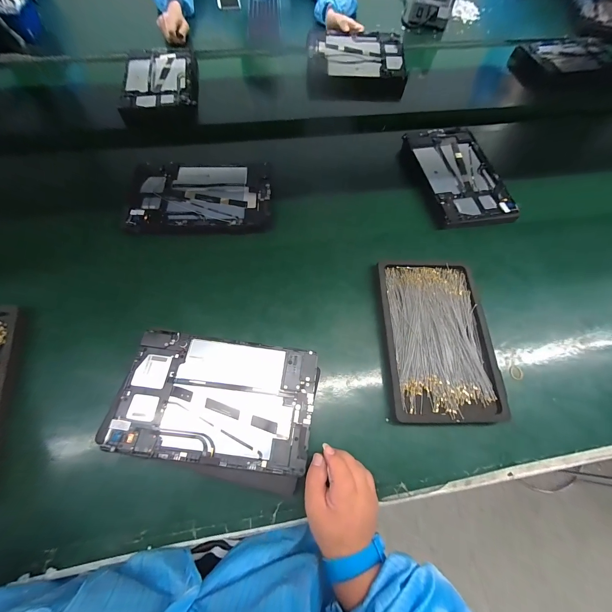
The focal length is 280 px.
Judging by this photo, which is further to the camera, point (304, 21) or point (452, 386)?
point (304, 21)

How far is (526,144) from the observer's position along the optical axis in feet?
3.878

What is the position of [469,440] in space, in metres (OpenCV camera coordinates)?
(0.220, 0.181, 0.371)

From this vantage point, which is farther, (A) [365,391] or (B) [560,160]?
(B) [560,160]

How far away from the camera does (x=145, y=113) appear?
0.607 meters

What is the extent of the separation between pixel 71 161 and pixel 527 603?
7.321 feet

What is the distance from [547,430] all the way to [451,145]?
1.791 feet

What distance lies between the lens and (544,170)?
1127 mm

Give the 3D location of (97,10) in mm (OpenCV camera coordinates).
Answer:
(-706, -1002, 935)

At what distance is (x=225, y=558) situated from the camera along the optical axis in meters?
0.271

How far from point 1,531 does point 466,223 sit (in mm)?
772

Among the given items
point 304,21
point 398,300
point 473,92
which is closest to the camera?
point 398,300

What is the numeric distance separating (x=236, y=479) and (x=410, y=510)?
902 millimetres

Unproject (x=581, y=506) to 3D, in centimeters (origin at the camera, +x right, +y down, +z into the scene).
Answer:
(99.9, 72.6, 100.2)

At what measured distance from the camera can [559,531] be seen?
3.104 ft

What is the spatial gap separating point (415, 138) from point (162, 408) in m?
0.678

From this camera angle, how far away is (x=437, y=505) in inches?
37.90

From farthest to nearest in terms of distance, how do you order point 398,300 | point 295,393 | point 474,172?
point 474,172
point 398,300
point 295,393

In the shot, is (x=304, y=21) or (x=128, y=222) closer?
(x=128, y=222)

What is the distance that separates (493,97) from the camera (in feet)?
4.819

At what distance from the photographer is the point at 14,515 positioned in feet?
1.040

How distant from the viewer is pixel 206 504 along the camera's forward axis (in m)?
0.331

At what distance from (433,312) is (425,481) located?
0.738 feet
